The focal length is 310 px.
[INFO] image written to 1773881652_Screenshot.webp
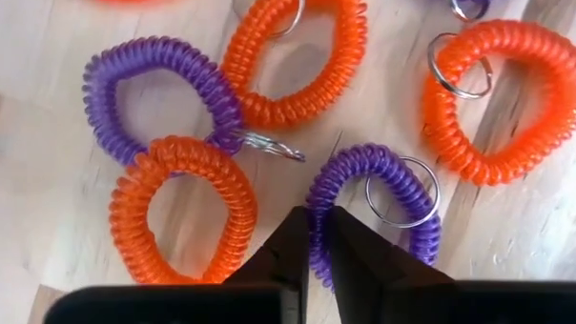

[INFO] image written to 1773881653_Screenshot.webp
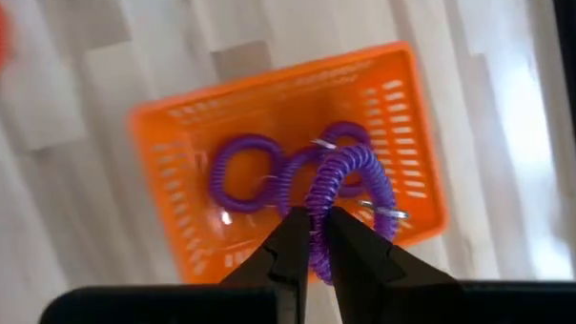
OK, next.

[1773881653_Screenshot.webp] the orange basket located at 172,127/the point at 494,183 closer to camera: the orange basket located at 172,127
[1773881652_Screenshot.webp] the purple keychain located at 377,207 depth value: 9.6 cm
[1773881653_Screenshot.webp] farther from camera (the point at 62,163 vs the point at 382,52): the point at 62,163
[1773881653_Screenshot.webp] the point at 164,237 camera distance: 21.0 cm
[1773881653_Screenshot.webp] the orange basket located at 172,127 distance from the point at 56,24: 9.6 cm
